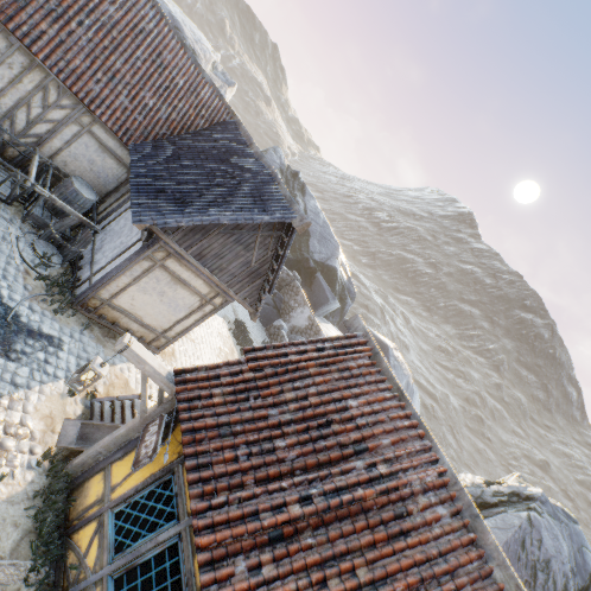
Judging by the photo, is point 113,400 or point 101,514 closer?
point 101,514

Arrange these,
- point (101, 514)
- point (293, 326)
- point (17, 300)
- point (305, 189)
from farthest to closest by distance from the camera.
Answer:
point (305, 189) → point (293, 326) → point (17, 300) → point (101, 514)

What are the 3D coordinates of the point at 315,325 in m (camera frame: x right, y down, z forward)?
(1.15, 1.73, 22.61)

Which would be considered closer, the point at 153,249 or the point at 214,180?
the point at 153,249

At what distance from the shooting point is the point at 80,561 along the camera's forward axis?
5859 mm

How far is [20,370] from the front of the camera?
7337mm

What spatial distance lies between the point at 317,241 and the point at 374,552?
2491cm

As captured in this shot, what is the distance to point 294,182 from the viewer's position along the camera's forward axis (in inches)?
1219

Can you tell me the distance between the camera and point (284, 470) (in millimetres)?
5605

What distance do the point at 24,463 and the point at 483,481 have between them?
12.3 m

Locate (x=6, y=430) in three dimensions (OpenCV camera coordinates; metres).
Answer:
(-4.92, 2.27, 6.49)

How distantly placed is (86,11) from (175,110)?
3322 millimetres

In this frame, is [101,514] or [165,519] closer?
[165,519]

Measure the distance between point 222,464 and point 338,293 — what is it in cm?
2553

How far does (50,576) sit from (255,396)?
12.9 feet

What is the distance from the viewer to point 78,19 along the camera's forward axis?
9.63m

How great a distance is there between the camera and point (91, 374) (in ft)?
19.2

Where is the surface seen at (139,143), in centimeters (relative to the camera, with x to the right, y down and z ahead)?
(-477, -468, 1132)

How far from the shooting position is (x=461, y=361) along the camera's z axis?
74.1 metres

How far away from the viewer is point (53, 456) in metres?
6.86

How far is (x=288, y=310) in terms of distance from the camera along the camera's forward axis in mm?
23969

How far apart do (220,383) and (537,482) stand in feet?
218

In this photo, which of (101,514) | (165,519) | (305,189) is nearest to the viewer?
(165,519)
